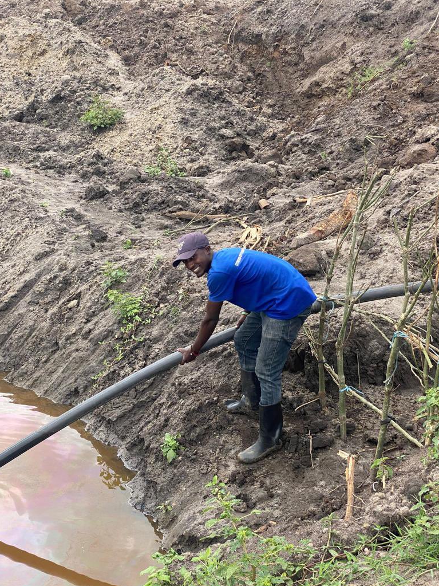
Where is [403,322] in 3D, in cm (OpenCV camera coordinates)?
(102, 17, 302)

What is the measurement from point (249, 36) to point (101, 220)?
6.98 meters

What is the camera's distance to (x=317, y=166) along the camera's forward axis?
7.90 metres

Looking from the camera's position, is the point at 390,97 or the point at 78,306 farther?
the point at 390,97

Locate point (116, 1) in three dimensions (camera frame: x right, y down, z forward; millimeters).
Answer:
(-2577, -7286, 13659)

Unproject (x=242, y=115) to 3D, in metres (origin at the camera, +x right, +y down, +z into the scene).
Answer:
(0.45, -3.48, 10.68)

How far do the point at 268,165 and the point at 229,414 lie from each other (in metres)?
4.83

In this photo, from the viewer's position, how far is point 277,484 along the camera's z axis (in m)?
3.70

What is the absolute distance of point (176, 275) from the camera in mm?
5894

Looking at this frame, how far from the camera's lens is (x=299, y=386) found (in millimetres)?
4323

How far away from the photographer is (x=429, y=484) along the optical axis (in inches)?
102

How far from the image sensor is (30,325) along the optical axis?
6.33 meters

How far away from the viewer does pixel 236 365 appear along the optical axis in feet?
15.2

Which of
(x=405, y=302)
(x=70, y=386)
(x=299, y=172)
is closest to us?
(x=405, y=302)

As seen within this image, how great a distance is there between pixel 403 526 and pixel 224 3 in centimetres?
1387

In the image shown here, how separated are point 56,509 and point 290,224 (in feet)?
13.0

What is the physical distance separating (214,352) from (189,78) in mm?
8228

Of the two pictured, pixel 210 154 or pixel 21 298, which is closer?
pixel 21 298

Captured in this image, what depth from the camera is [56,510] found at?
13.5ft

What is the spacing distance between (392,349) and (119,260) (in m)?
4.27

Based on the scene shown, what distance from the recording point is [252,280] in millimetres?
3586

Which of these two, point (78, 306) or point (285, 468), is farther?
point (78, 306)

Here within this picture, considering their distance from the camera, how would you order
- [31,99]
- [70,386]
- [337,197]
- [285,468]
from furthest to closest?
[31,99], [337,197], [70,386], [285,468]
